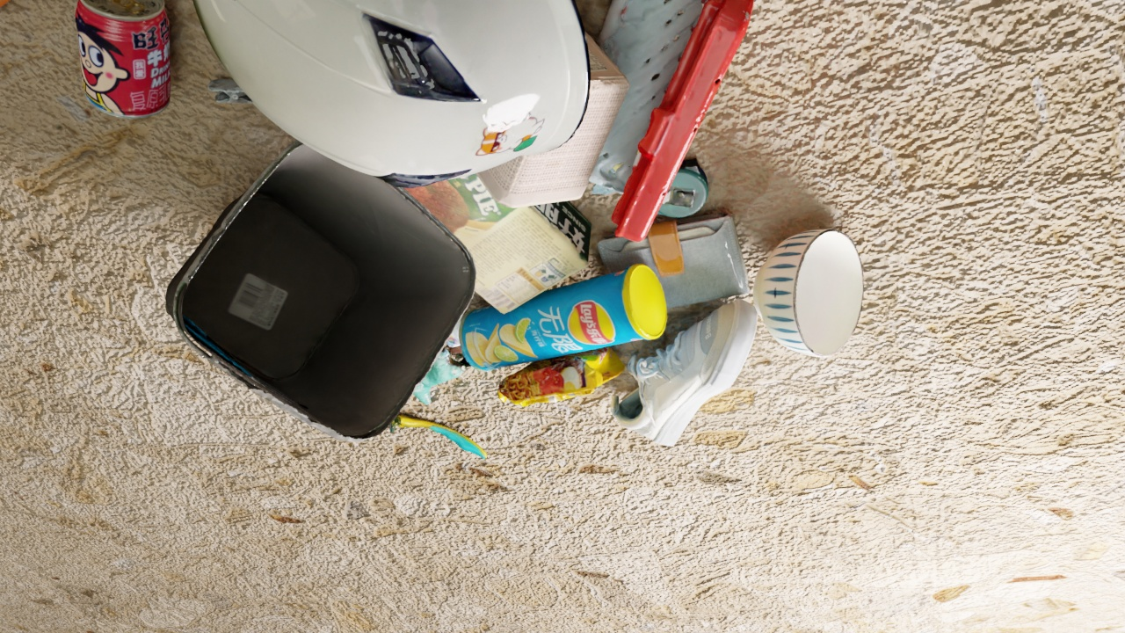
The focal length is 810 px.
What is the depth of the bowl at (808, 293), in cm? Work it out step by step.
Edges: (814, 229), (814, 355)
Physical size parallel to the image plane ≈ 11.7 cm
Apparent size = 355 - 229 = 126 px
Depth = focal length * physical size / apparent size = 810 * 11.7 / 126 = 75.2 cm
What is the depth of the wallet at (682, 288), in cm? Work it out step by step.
Edges: (605, 271), (739, 244)
Physical size parallel to the image plane ≈ 13.3 cm
Apparent size = sqrt((739 - 605)^2 + (271 - 244)^2) = 137 px
Depth = focal length * physical size / apparent size = 810 * 13.3 / 137 = 78.6 cm
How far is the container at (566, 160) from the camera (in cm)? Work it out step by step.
Edges: (616, 66), (508, 207)
Physical size parallel to the image plane ≈ 13.7 cm
Apparent size = sqrt((616 - 508)^2 + (207 - 66)^2) = 178 px
Depth = focal length * physical size / apparent size = 810 * 13.7 / 178 = 62.3 cm
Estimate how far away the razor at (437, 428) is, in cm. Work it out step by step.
Edges: (391, 424), (486, 453)
Physical size parallel to the image plane ≈ 12.7 cm
Apparent size = sqrt((486 - 391)^2 + (453 - 424)^2) = 99 px
Depth = focal length * physical size / apparent size = 810 * 12.7 / 99 = 103.9 cm
